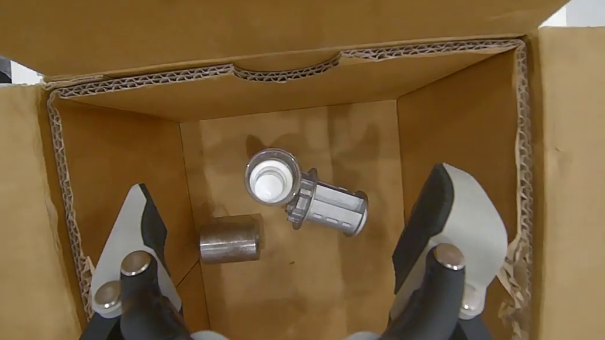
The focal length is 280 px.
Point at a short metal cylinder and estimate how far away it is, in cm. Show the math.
Pixel: (227, 239)
Opposite edges: (199, 242), (261, 236)
Size in pixels = √((261 - 199)² + (242 - 236)²) = 62 px
True size ≈ 5.5 cm
Depth = focal length × true size / size in pixels = 280 × 5.5 / 62 = 24.8 cm
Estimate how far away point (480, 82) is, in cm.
15.8
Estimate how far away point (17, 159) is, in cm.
12.3
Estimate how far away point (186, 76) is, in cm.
13.1
